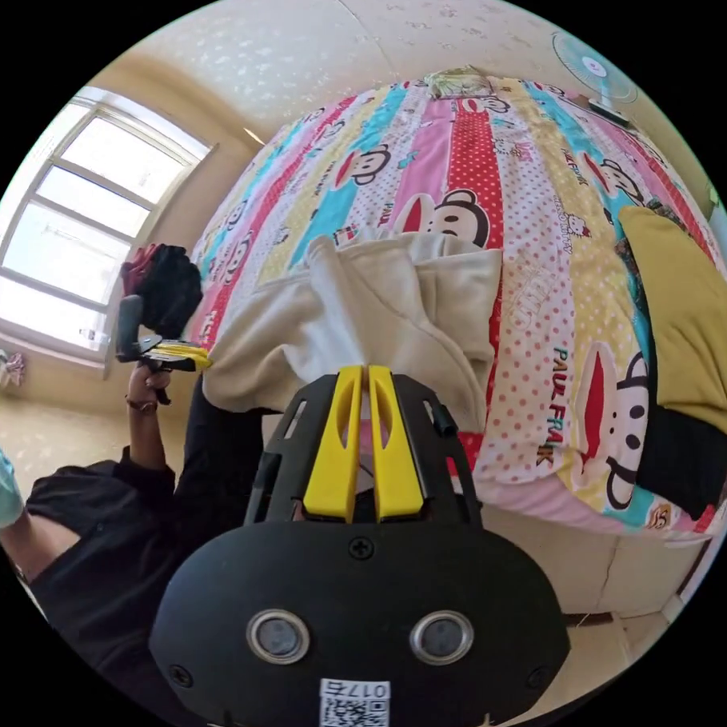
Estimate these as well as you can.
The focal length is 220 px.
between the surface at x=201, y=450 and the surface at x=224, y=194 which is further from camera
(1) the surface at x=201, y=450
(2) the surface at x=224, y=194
(2)
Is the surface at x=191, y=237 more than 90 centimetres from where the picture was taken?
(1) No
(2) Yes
(2)
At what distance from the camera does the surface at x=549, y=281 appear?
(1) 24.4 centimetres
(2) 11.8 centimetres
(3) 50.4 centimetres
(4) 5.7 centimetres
(1)
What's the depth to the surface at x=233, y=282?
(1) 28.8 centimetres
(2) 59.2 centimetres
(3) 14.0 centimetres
(2)
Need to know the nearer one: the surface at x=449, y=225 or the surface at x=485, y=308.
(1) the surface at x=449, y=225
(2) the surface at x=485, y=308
(2)
